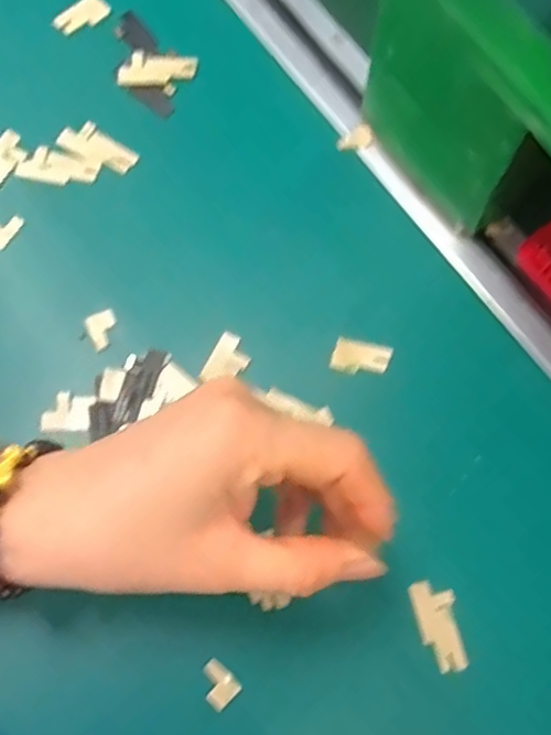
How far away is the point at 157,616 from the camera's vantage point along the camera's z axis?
14.18 inches

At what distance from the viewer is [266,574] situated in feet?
0.724

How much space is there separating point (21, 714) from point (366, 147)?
1.118 ft

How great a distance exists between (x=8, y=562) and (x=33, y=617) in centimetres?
13.8

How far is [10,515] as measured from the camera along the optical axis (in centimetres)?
22.8

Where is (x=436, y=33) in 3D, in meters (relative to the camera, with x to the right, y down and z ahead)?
(0.065, -0.132, 0.295)

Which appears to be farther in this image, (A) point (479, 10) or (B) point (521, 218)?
(B) point (521, 218)

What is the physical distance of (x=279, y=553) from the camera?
0.727 ft

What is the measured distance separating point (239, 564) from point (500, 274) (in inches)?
8.78

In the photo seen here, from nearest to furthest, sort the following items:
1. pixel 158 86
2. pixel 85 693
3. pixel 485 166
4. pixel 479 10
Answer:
1. pixel 479 10
2. pixel 485 166
3. pixel 85 693
4. pixel 158 86

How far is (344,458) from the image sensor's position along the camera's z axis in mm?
220

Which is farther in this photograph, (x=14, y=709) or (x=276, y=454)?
(x=14, y=709)

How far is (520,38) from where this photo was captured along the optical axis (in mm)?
277

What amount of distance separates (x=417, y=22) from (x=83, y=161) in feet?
0.576

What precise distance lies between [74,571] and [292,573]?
0.070 meters

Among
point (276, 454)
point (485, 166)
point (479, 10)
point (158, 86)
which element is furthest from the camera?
point (158, 86)

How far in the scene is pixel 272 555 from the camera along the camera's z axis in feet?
0.727

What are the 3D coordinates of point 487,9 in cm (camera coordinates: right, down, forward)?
(8.1, -13.6, 28.2)

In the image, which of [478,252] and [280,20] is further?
[280,20]

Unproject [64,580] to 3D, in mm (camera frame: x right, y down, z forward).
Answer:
(-68, 69, 226)

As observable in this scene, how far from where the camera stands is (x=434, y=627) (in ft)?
1.003

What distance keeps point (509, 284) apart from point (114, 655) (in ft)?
0.915

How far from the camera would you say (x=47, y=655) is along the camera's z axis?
0.349m
